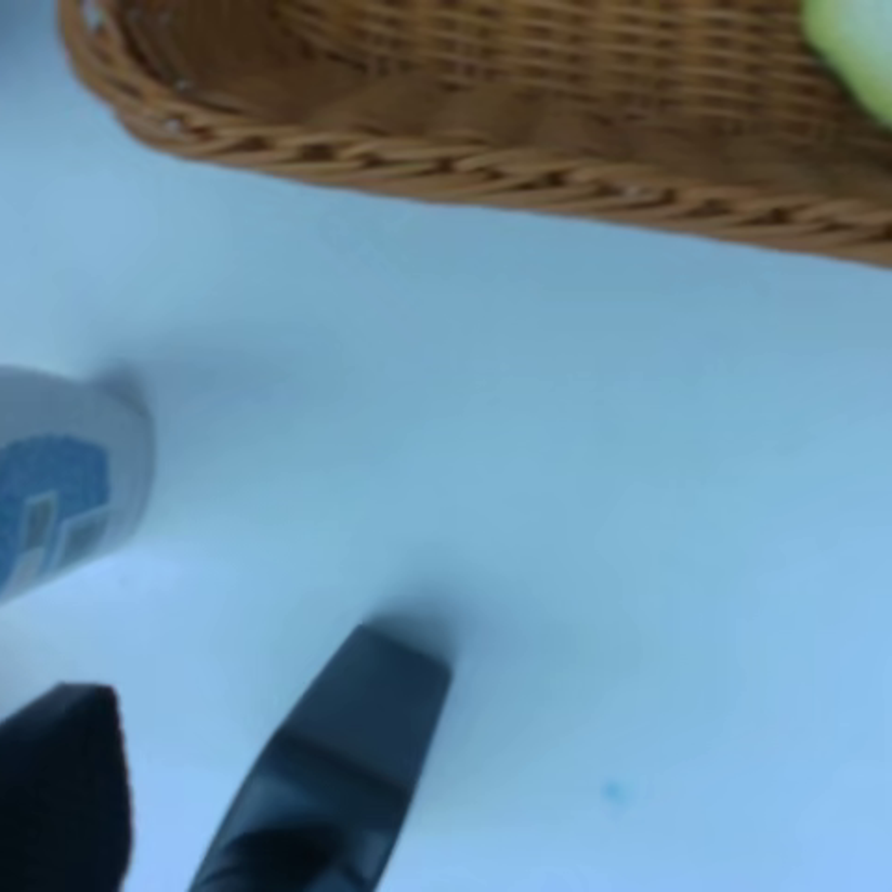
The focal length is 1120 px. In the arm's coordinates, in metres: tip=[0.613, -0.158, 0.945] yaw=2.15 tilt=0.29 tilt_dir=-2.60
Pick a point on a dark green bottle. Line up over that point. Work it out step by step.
Dark green bottle: pixel (326, 781)
Where the gripper would land: (545, 482)
Offset right in the picture ≈ -0.049 m
Offset up in the picture ≈ -0.051 m
Picture right, in the arm's axes = (cos(yaw), sin(yaw)) = (cos(2.15), sin(2.15)) = (-0.547, 0.837)
Picture up, in the arm's axes = (-sin(yaw), cos(yaw)) = (-0.837, -0.547)
Move = offset right × picture right + offset up × picture up = -0.049 × (-0.547, 0.837) + (-0.051) × (-0.837, -0.547) = (0.069, -0.013) m
Goal = tip + move = (0.613, -0.158) + (0.069, -0.013) = (0.682, -0.171) m
Length of the move = √(0.069² + (-0.013)²) = 0.070 m
Lined up before the move (within 0.02 m)? 0.070 ≥ 0.02, so no
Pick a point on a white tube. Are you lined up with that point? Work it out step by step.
White tube: pixel (30, 493)
Where the gripper would land: (545, 482)
Offset right in the picture ≈ -0.119 m
Offset up in the picture ≈ 0.008 m
Picture right, in the arm's axes = (cos(yaw), sin(yaw)) = (cos(2.15), sin(2.15)) = (-0.547, 0.837)
Picture up, in the arm's axes = (-sin(yaw), cos(yaw)) = (-0.837, -0.547)
Move = offset right × picture right + offset up × picture up = -0.119 × (-0.547, 0.837) + 0.008 × (-0.837, -0.547) = (0.058, -0.104) m
Goal = tip + move = (0.613, -0.158) + (0.058, -0.104) = (0.671, -0.262) m
Length of the move = √(0.058² + (-0.104)²) = 0.119 m
Lined up (within 0.02 m)? 0.119 ≥ 0.02, so no
